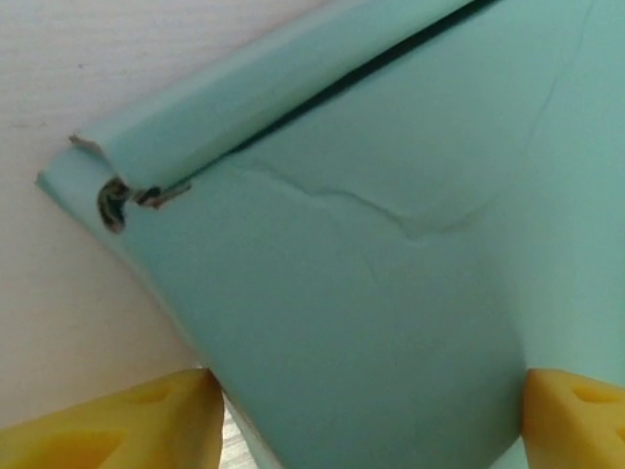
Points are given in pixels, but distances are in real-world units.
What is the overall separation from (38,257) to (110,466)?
3.7 centimetres

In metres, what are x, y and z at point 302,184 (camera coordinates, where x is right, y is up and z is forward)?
(-0.001, 0.007, 0.070)

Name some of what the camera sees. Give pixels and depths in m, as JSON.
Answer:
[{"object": "paper box", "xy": [465, 186], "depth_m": 0.078}]

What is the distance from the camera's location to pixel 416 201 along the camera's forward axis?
0.247 ft

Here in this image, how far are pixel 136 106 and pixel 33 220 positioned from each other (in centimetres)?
2.4

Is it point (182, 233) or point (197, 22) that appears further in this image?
point (197, 22)

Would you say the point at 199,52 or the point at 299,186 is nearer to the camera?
the point at 299,186

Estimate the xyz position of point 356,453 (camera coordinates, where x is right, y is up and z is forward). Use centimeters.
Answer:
(0.7, -3.4, 8.4)

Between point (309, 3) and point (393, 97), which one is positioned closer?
point (393, 97)

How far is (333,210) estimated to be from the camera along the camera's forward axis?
7.2 centimetres

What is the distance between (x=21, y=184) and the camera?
0.083 m

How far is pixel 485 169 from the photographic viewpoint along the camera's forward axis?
0.258ft

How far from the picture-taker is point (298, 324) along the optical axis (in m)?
0.075

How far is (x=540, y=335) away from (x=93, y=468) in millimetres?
73

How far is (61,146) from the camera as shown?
8.4 cm

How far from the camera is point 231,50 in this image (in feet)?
0.308

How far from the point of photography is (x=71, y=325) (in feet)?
0.298

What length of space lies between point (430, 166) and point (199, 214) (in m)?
0.033
